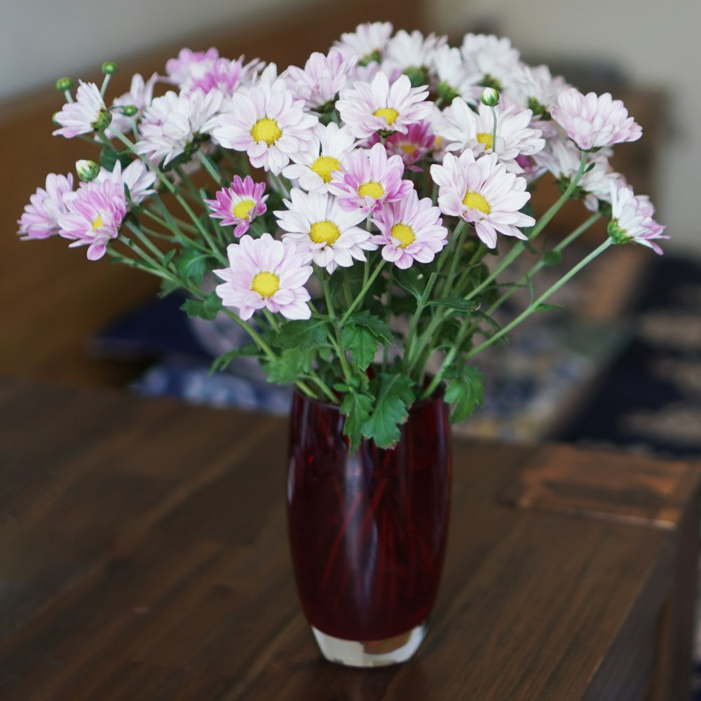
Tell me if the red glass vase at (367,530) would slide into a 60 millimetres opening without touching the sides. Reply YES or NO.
NO.
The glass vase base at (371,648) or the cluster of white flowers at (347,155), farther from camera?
glass vase base
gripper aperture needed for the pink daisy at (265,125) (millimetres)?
51
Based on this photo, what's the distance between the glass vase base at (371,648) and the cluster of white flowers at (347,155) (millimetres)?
308
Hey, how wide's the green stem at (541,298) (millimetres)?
3
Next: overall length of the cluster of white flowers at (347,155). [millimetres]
305
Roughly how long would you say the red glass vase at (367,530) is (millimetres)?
147
